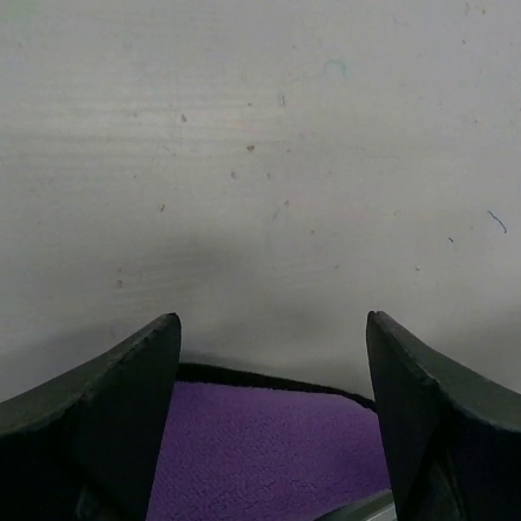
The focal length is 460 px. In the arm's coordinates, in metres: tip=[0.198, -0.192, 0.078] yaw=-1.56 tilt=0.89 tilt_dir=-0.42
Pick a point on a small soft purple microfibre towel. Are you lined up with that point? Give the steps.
Small soft purple microfibre towel: pixel (249, 453)
Going straight down, the gripper lands at: (210, 289)
Gap right in the image: about 0.001 m
Gap up in the image: about -0.057 m
Image right, in the arm's axes = (cos(yaw), sin(yaw)) = (cos(-1.56), sin(-1.56)) = (0.011, -1.000)
Image up, in the arm's axes = (-sin(yaw), cos(yaw)) = (1.000, 0.011)
Move = gap right * image right + gap up * image up = 0.001 * (0.011, -1.000) + (-0.057) * (1.000, 0.011) = (-0.057, -0.002) m
Goal = tip + move = (0.198, -0.192) + (-0.057, -0.002) = (0.141, -0.194) m
Length of the move = sqrt((-0.057)^2 + (-0.002)^2) = 0.057 m
Lined up (within 0.02 m)? 0.057 >= 0.02, so no
